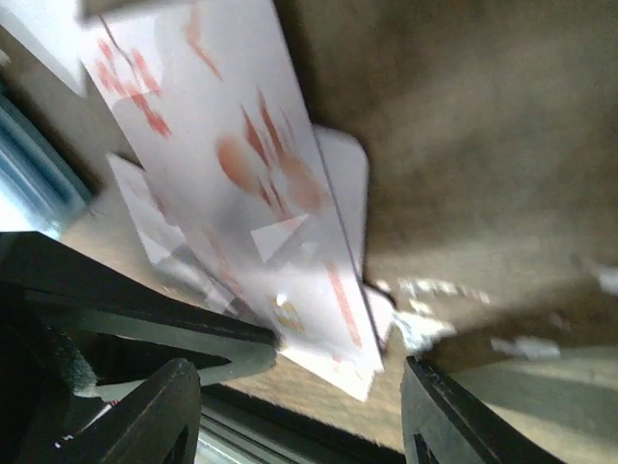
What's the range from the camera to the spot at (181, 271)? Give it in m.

Roughly 0.142m.

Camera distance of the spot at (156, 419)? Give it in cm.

Roughly 7.2cm.

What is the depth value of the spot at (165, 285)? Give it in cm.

Roughly 16.0cm.

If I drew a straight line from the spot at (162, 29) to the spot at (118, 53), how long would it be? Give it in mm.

Roughly 17mm.

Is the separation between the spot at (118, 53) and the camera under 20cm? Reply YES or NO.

YES.

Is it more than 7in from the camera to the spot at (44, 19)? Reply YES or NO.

NO.

